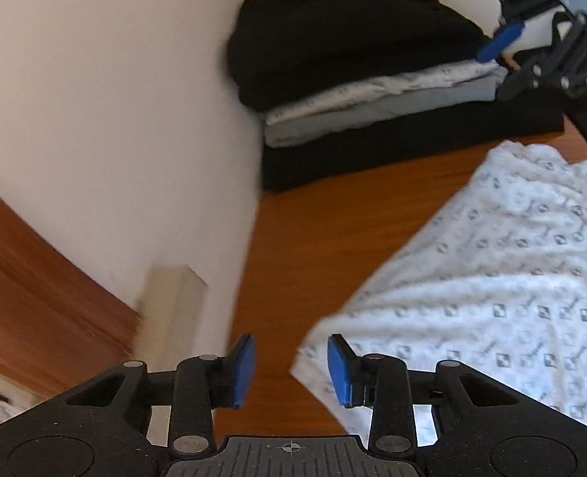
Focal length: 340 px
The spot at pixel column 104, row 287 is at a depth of 8 in.
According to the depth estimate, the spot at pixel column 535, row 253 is 9 in from the camera.
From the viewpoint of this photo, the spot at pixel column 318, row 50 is 14 in away.
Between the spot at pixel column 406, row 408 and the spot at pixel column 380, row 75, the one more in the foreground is the spot at pixel column 406, row 408.
